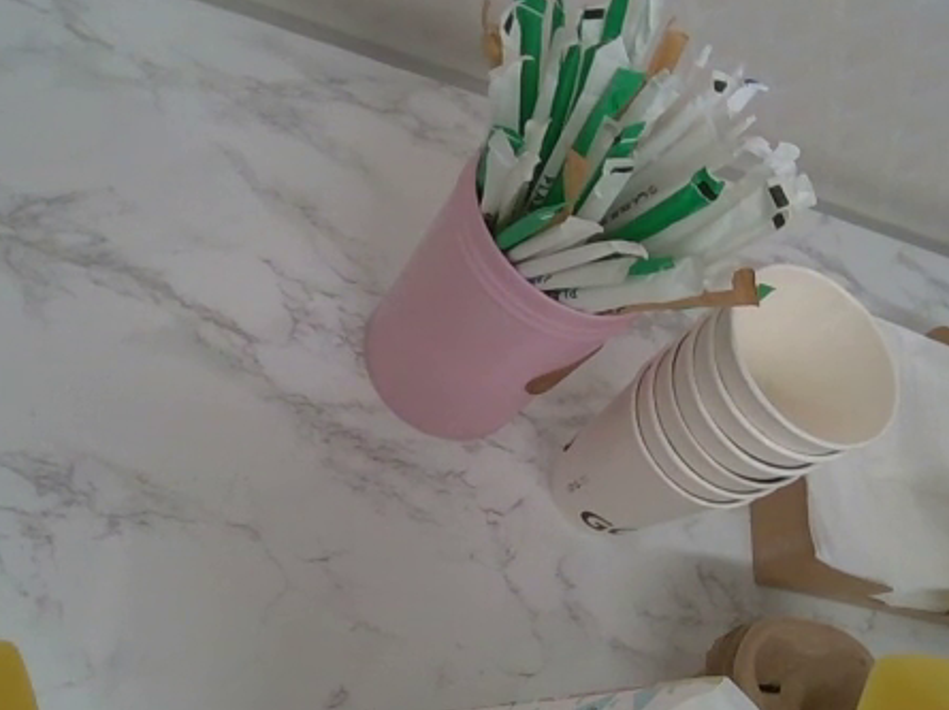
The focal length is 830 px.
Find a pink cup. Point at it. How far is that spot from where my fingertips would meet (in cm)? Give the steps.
Where the fingertips would meet: at (446, 695), depth ≈ 9.5 cm
Pink cup: at (468, 340), depth ≈ 40.3 cm
Forward = object depth − fingertip depth = 40.3 − 9.5 = 30.8 cm
Right of the fingertips ≈ 1.4 cm
Down from the fingertips ≈ -7.6 cm
Distance = √(forward² + right² + down²) = √(30.8² + 1.4² + (-7.6)²) = 31.8 cm
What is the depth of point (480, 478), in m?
0.492
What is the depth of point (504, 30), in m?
0.315
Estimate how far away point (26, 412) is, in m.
0.410
